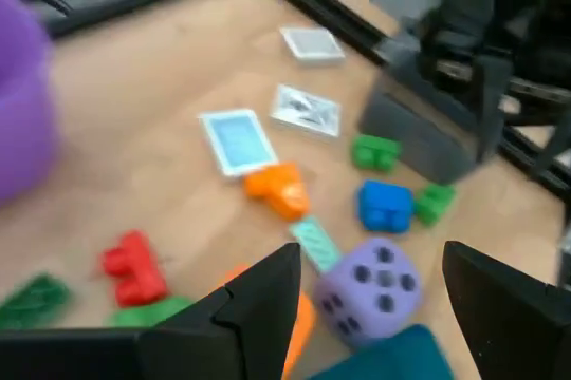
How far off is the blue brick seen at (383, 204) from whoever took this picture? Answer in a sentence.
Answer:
The camera is separated from the blue brick seen at (383, 204) by 0.432m.
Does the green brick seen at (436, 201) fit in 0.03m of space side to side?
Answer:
No
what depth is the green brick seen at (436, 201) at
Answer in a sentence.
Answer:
The distance from the camera to the green brick seen at (436, 201) is 0.467m.
